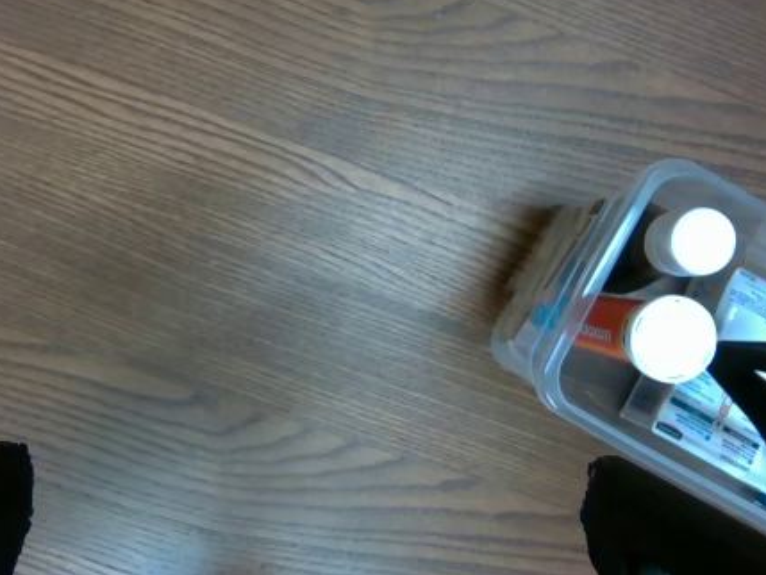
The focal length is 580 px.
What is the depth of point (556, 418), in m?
0.37
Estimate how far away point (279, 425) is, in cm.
35.5
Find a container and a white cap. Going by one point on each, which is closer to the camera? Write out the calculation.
Container: at (582, 383), depth ≈ 36.5 cm
White cap: at (670, 331), depth ≈ 22.3 cm
Depths: 22.3 < 36.5
Answer: white cap
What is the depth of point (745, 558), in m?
0.06
